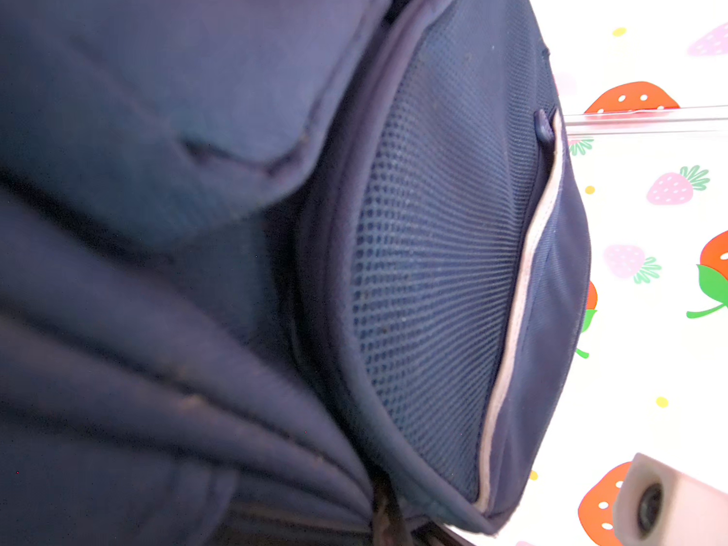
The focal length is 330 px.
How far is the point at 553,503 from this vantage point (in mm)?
617

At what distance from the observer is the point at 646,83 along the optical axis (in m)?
0.591

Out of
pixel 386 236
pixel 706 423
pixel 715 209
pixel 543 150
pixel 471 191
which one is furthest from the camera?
pixel 715 209

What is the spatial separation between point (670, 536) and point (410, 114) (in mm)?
142

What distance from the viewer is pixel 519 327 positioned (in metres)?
0.133

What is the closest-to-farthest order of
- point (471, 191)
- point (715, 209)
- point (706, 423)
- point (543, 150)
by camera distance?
point (471, 191) < point (543, 150) < point (706, 423) < point (715, 209)

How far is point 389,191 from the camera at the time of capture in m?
0.066

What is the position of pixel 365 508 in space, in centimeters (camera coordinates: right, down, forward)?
(0.0, 5.0, 7.1)

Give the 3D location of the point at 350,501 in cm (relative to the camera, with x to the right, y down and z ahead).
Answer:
(-0.3, 4.7, 6.8)

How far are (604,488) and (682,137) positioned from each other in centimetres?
63.0

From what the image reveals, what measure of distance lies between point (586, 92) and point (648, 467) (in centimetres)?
72.3

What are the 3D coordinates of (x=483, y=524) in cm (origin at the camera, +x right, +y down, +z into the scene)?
(4.1, 8.0, 10.7)

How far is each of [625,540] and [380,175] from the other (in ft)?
0.499

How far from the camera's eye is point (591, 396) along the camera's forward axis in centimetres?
62.1

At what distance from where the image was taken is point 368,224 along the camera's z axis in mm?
63

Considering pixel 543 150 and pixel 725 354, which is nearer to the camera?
pixel 543 150

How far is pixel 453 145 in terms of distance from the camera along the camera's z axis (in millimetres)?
87

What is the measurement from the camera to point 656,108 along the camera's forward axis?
63.8 centimetres

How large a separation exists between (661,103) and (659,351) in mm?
424

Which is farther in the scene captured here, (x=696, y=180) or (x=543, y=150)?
(x=696, y=180)

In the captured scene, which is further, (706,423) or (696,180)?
(696,180)

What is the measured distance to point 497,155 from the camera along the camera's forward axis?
0.367 ft

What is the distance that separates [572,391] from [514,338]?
2.124 ft
